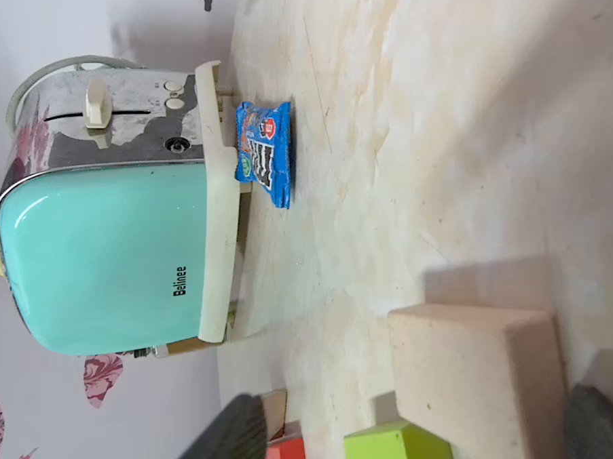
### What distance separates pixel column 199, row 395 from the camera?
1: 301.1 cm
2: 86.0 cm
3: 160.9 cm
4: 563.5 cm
2

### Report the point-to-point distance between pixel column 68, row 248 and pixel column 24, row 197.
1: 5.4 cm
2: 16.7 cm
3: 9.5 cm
1

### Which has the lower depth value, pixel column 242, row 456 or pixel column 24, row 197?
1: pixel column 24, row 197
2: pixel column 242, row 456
2

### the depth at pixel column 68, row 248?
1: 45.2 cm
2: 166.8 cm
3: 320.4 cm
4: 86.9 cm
1

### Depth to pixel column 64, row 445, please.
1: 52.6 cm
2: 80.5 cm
2

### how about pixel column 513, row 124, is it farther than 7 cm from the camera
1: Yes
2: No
1

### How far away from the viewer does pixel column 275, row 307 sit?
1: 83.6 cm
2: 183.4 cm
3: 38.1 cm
3

